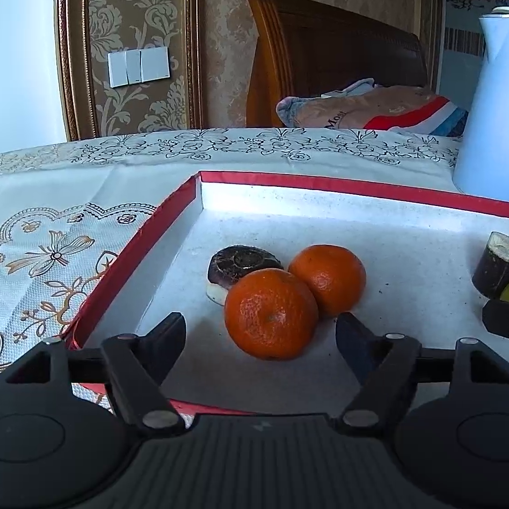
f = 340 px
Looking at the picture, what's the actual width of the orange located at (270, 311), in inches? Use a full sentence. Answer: From the image, the width of the orange located at (270, 311) is estimated at 1.7 in.
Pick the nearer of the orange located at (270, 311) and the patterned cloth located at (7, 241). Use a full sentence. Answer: Of the orange located at (270, 311) and the patterned cloth located at (7, 241), the camera is closer to the orange.
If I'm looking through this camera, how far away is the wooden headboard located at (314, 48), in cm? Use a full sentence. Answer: From the lens, the wooden headboard located at (314, 48) is about 114.3 cm away.
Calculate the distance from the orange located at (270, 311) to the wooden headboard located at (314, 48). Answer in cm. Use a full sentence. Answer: The wooden headboard located at (314, 48) lies at a distance from the orange located at (270, 311) of about 126.2 cm.
